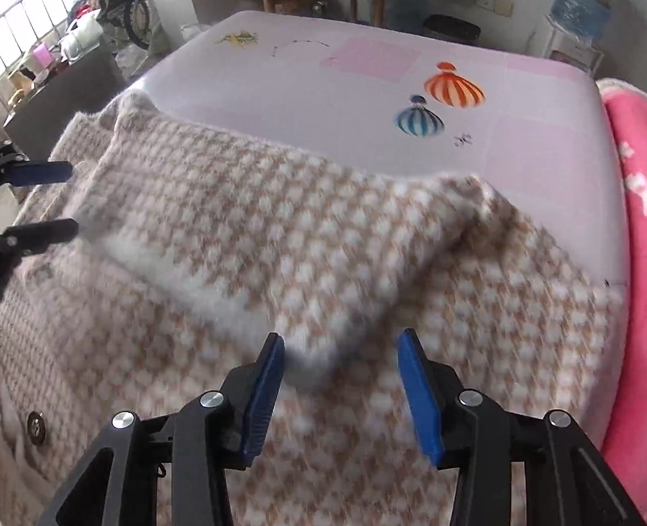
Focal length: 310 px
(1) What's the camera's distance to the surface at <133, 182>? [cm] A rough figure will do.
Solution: 16
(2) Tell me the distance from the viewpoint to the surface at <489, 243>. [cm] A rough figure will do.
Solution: 13
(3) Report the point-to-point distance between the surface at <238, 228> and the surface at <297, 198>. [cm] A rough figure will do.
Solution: 3
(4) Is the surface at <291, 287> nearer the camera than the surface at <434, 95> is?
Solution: Yes
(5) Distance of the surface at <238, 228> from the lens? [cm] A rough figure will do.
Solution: 14
